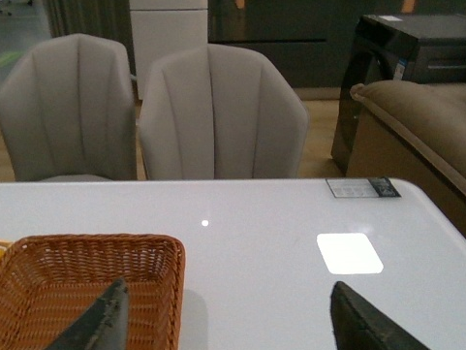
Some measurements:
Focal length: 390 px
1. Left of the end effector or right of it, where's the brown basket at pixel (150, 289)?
left
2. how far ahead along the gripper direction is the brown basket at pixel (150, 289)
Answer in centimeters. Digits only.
31.4
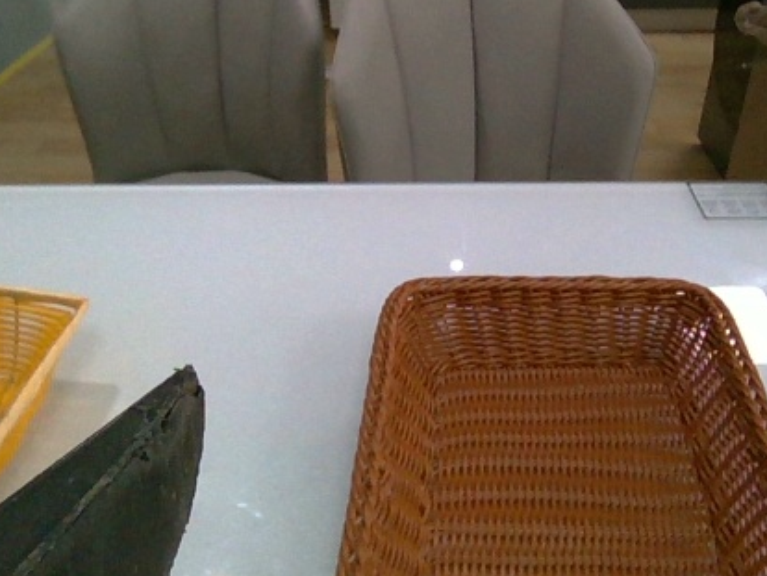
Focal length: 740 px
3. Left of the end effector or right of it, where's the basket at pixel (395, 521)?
left
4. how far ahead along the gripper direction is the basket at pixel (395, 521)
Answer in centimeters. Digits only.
19.9
